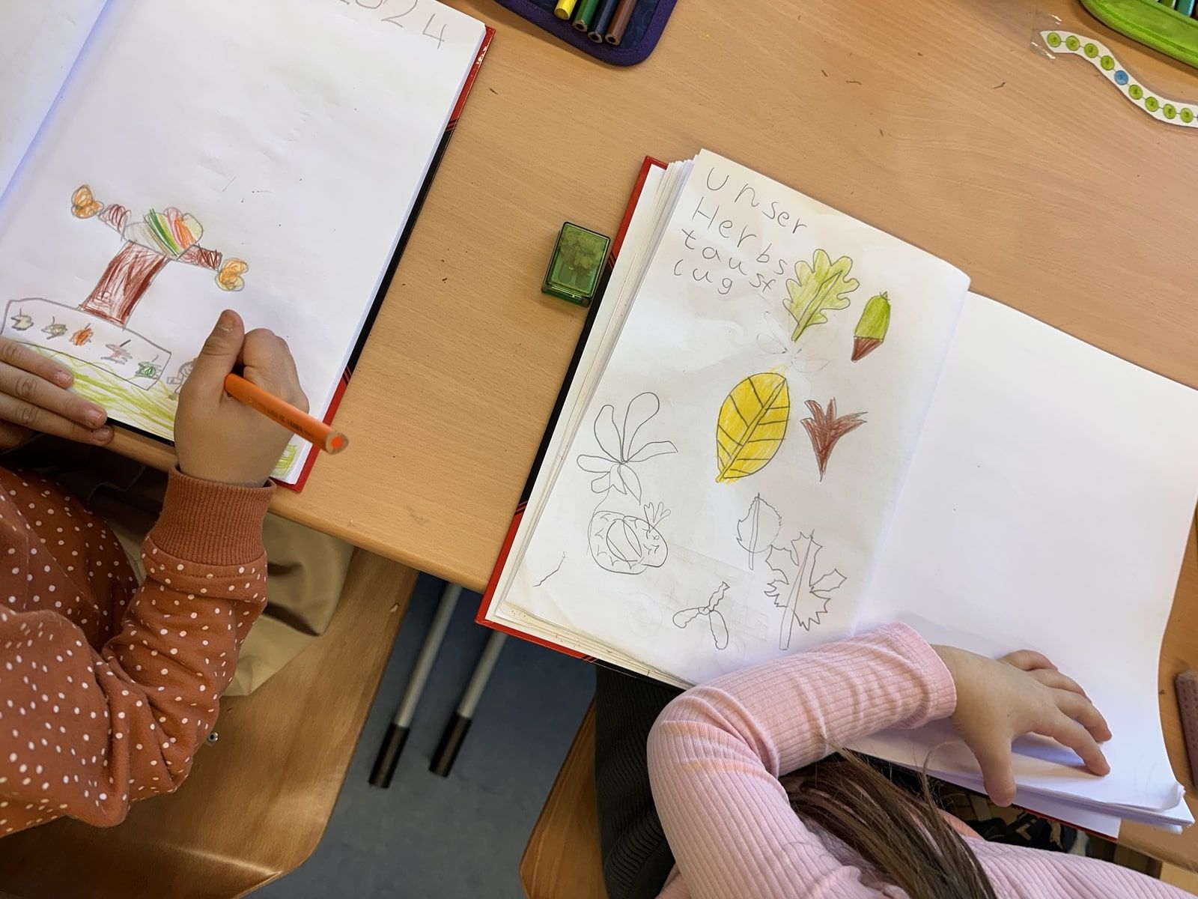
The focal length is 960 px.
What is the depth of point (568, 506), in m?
0.56
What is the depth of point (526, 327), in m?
0.58
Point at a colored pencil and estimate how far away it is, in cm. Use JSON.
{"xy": [287, 415], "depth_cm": 47.1}
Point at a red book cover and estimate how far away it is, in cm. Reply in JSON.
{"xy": [554, 422], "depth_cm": 57.2}
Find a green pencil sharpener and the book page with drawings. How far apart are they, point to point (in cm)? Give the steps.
Green pencil sharpener: at (576, 265), depth ≈ 57.2 cm
Book page with drawings: at (742, 431), depth ≈ 58.9 cm
Difference across the image ≈ 14.2 cm
Depth difference = 58.9 - 57.2 = 1.7 cm
Total distance = √(difference across the image² + depth difference²) = √(14.2² + 1.7²) = 14.3 cm
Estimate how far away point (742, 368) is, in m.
0.59
